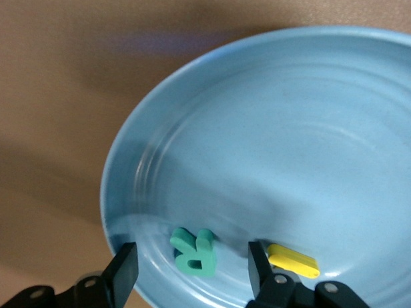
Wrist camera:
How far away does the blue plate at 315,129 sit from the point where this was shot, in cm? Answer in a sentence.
The camera sees the blue plate at 315,129 at a depth of 11.7 cm.
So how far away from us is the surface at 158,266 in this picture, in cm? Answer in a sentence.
Along the camera's viewing axis, the surface at 158,266 is 16.1 cm out.
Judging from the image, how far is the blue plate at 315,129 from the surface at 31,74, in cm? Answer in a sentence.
The estimated distance from the surface at 31,74 to the blue plate at 315,129 is 14.5 cm.
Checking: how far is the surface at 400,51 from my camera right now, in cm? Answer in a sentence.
The picture puts the surface at 400,51 at a depth of 8.8 cm.
